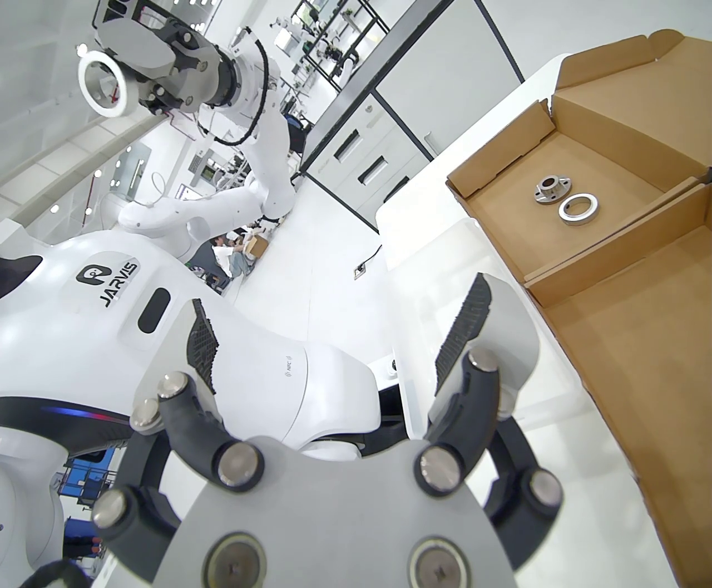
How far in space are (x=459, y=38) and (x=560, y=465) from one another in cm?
103.6

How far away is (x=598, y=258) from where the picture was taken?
0.303 meters

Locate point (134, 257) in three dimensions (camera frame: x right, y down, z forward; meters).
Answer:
(-0.274, -0.036, 0.353)

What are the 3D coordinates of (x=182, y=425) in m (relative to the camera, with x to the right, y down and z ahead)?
(-0.039, 0.035, 0.065)

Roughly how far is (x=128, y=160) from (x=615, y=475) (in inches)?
282.65

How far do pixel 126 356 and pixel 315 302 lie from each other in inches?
91.33

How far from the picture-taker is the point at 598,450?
0.864 ft

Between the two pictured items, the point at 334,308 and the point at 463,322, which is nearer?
the point at 463,322

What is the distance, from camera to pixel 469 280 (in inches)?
19.05

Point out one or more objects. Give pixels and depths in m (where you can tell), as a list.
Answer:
- flange [550, 189]: 0.418 m
- ring [578, 208]

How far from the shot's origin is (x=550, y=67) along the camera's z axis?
1.842ft

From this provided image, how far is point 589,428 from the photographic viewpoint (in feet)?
0.913

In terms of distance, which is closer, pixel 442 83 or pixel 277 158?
pixel 277 158

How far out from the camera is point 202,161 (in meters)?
5.166

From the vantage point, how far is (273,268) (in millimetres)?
3936

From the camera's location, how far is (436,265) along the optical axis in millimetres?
516

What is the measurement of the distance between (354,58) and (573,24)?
238.5 centimetres

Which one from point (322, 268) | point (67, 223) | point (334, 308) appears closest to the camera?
point (334, 308)
